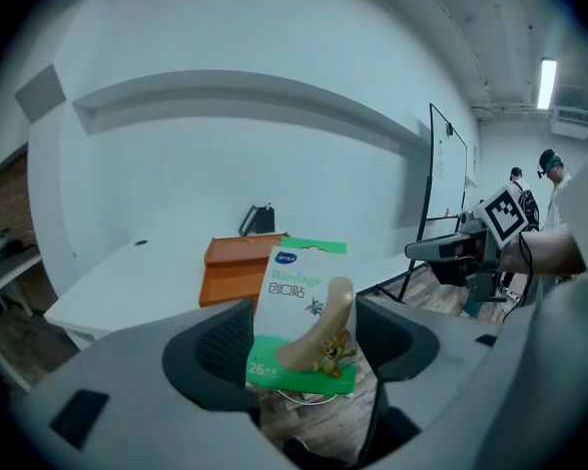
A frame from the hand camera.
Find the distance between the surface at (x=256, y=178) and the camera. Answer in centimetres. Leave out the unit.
82.3
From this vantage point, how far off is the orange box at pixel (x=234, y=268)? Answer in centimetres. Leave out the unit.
40.7
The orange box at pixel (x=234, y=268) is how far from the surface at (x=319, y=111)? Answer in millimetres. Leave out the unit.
1019
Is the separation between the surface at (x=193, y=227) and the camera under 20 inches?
no
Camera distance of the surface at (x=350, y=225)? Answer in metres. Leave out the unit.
1.150
